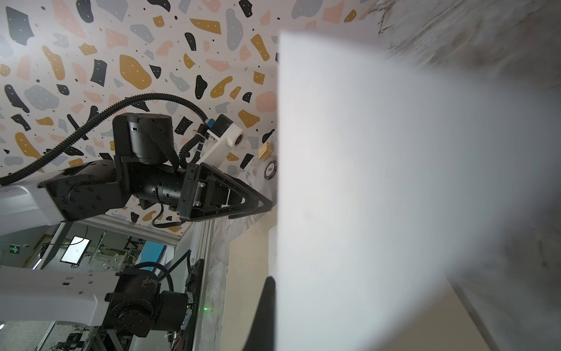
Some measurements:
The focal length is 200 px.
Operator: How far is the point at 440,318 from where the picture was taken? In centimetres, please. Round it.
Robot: 13 cm
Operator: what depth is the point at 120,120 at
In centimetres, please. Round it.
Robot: 26 cm
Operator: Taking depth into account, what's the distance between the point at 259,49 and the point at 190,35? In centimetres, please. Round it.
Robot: 14 cm
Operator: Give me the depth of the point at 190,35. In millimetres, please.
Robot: 397 mm
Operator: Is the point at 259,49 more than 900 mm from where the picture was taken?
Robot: nope
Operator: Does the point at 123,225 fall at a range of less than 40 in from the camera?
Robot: yep
